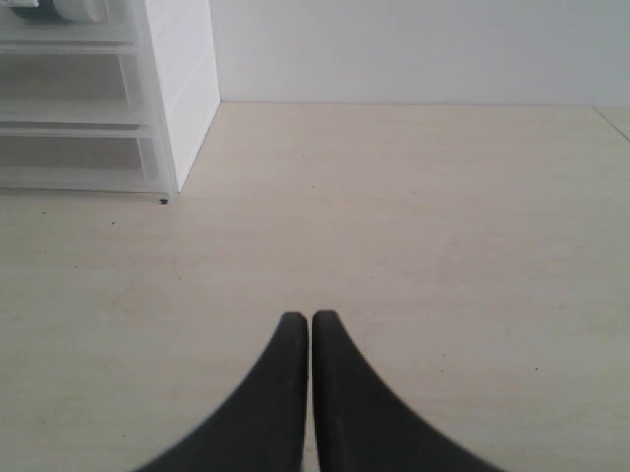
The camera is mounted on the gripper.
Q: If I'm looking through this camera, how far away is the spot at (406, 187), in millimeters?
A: roughly 500 millimeters
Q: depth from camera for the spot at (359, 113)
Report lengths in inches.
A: roughly 25.7 inches
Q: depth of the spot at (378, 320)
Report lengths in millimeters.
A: roughly 351 millimeters
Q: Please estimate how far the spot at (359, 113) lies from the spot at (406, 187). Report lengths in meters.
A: roughly 0.190 meters
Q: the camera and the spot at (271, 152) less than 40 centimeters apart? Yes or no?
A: no
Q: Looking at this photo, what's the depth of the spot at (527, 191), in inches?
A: roughly 19.5 inches
